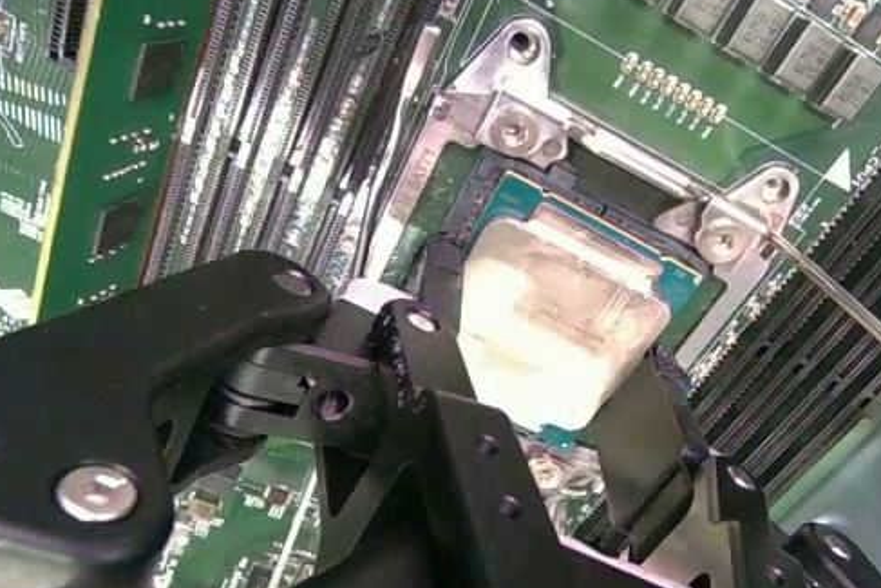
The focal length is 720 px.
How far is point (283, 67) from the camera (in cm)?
12.6
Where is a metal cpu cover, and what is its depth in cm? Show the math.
Position in the image: (565, 308)
Edge pixels: (466, 278), (632, 366)
Apparent size = sqrt((632 - 466)^2 + (366 - 278)^2) = 188 px
Actual size: about 3.9 cm
Depth = focal length * actual size / apparent size = 720 * 3.9 / 188 = 14.9 cm
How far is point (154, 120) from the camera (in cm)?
11.8
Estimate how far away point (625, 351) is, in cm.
14.8
